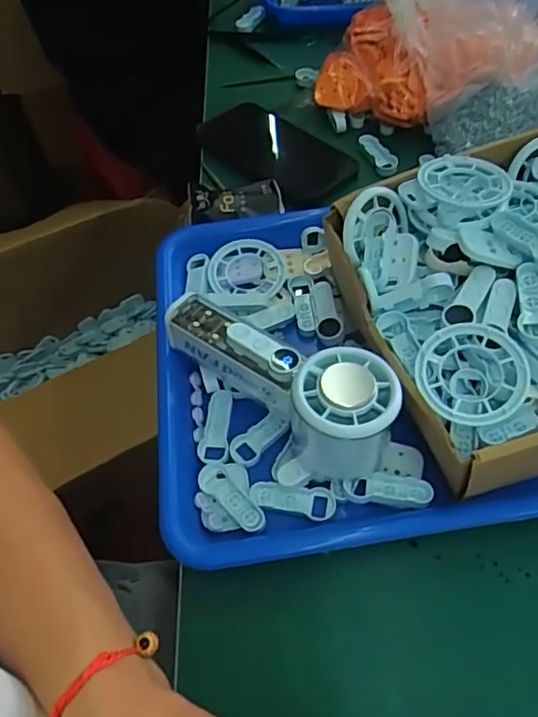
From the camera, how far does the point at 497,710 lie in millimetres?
291

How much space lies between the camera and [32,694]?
25.4cm

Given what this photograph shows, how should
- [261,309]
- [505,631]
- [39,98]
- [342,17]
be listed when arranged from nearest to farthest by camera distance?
1. [505,631]
2. [261,309]
3. [342,17]
4. [39,98]

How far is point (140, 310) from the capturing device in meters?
0.912

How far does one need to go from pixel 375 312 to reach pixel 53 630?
0.753ft

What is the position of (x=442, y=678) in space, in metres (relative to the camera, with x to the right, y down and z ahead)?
(0.089, 0.164, 0.302)

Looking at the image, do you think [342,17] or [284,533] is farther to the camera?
[342,17]

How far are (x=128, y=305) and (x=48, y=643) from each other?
702 mm

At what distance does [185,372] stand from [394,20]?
364 millimetres

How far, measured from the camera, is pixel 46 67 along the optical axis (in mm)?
1065

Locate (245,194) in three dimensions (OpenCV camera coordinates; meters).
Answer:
(-0.019, -0.131, 0.453)

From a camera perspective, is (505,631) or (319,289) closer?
(505,631)

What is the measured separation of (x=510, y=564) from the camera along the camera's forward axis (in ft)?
1.056

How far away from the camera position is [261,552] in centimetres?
31.4

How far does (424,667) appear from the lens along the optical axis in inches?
12.01

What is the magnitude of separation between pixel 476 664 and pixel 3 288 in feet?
2.422

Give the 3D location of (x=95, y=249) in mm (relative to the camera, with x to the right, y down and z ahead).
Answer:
(-245, -155, 813)

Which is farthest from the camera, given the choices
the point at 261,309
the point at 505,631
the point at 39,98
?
the point at 39,98

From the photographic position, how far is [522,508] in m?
0.312

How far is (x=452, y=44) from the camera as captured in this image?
0.446 m

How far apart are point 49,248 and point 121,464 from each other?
36.5cm

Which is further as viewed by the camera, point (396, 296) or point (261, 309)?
point (261, 309)

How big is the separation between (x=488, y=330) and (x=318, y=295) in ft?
0.453
